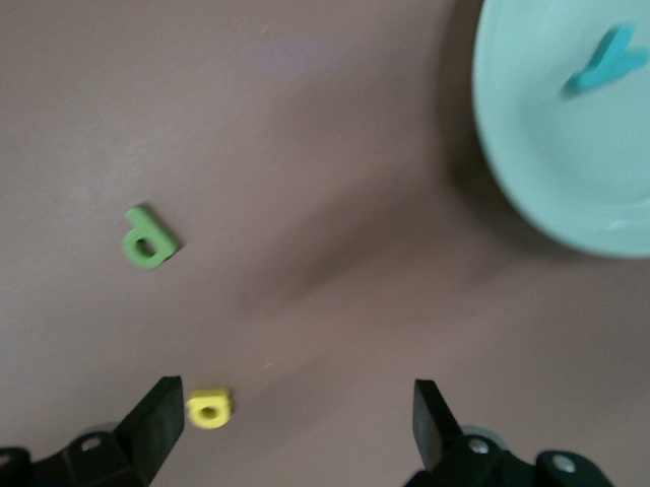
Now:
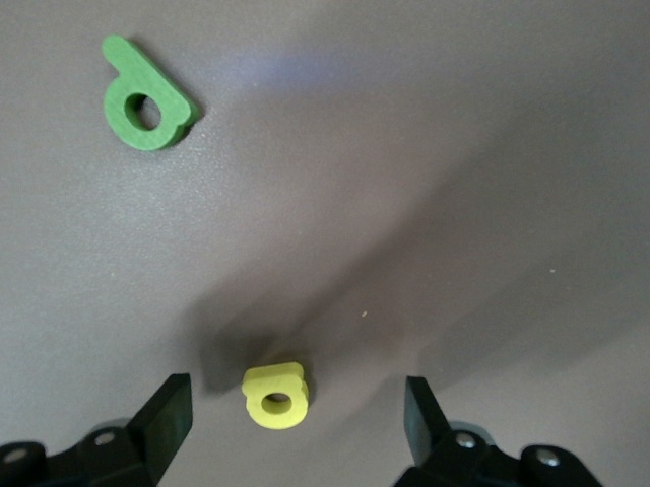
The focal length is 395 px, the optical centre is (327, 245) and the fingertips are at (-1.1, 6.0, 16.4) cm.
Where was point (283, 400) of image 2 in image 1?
[214, 411]
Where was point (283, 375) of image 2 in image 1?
[216, 396]
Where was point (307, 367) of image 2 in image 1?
[232, 392]
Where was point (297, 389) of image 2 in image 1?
[223, 405]
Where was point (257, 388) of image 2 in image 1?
[198, 403]
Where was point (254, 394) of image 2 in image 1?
[195, 406]
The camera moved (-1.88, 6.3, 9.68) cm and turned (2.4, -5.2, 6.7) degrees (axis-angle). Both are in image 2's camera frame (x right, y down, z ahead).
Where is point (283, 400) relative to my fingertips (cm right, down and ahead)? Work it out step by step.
In image 1: (214, 411)
Lens distortion: small, but the parallax is too slight for a reliable depth
Estimated depth ~ 16.0 cm
Right of the camera = (x - centre x) * depth / focal length = (283 - 327) * 16.0 / 395 = -1.8 cm
Down from the camera = (y - centre y) * depth / focal length = (400 - 245) * 16.0 / 395 = 6.3 cm
Offset = (right, down, depth) - fingertips = (-1.8, 6.3, 16.0) - (-1.1, 6.0, 16.4) = (-0.7, 0.3, -0.4) cm
Would closing now pinch that exact spot? yes
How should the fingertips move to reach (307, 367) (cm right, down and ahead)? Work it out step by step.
In image 1: (232, 392)
Lens distortion: small
Without the rotation = (232, 392) rotated by (-2.4, 5.2, -6.7) degrees = (287, 417)
Disparity in y = 417 - 367 = 50 px
Pixels from centre = 417 - 245 = 172 px
Depth = (focal length * move down - pixels from centre * move ahead) / disparity = (395 * 6.3 - 172 * 9.68) / 50 = (2488.5 - 1664.96) / 50 = 823.54 / 50 = 16.5 cm
Right of the camera = (x - centre x) * depth / focal length = (307 - 327) * 16.5 / 395 = -0.8 cm
Down from the camera = (y - centre y) * depth / focal length = (367 - 245) * 16.5 / 395 = 5.1 cm
Offset = (right, down, depth) - fingertips = (-0.8, 5.1, 16.5) - (-1.1, 6.0, 16.4) = (0.3, -0.9, 0.1) cm
Would closing now pinch that exact spot? yes
